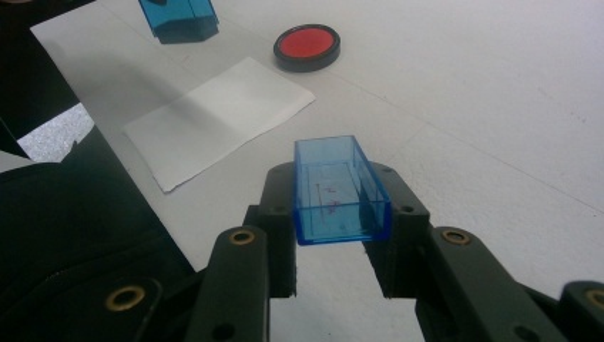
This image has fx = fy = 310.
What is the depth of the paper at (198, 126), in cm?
28.9
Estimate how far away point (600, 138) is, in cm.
21.2
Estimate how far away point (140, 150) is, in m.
0.28
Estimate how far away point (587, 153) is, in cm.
20.7
